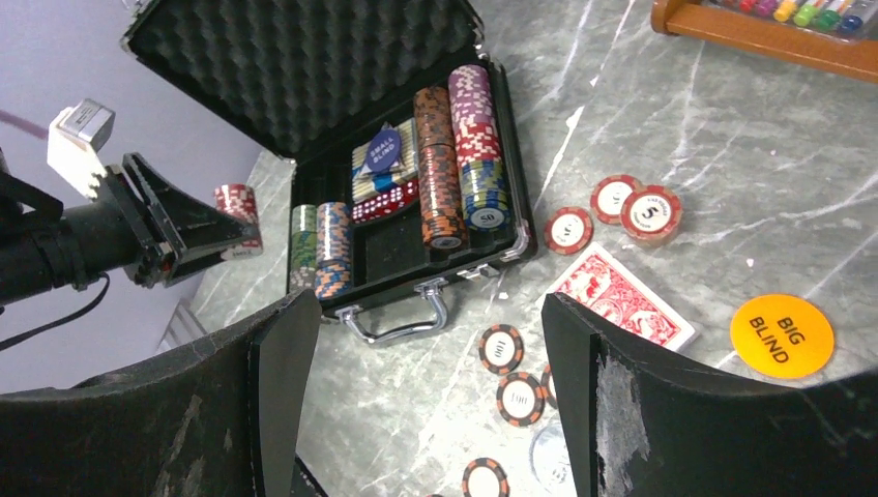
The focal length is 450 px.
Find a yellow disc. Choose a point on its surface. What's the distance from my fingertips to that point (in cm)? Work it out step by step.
Where the fingertips would meet: at (429, 303), depth ≈ 14.9 cm
Yellow disc: at (782, 330), depth ≈ 26.2 cm
Ahead = object depth - fingertip depth = 26.2 - 14.9 = 11.3 cm
Right of the fingertips ≈ 20.3 cm
Down from the fingertips ≈ 3.1 cm
Straight-line distance = √(ahead² + right² + down²) = √(11.3² + 20.3² + 3.1²) = 23.4 cm
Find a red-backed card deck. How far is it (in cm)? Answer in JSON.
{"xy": [595, 280], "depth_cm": 32.0}
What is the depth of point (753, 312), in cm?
27.3
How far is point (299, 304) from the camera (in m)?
0.13
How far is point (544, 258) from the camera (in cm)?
36.8
